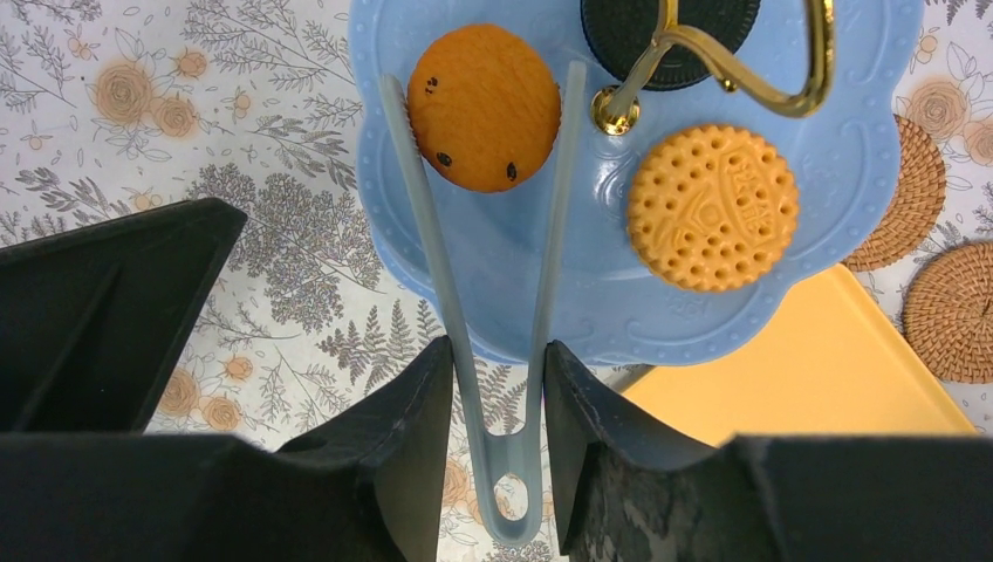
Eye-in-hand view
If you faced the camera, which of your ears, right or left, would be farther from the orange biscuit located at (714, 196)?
right
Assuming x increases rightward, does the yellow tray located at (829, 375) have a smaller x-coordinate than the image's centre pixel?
no
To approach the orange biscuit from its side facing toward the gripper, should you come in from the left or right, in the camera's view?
left
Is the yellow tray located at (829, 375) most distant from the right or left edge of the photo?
left
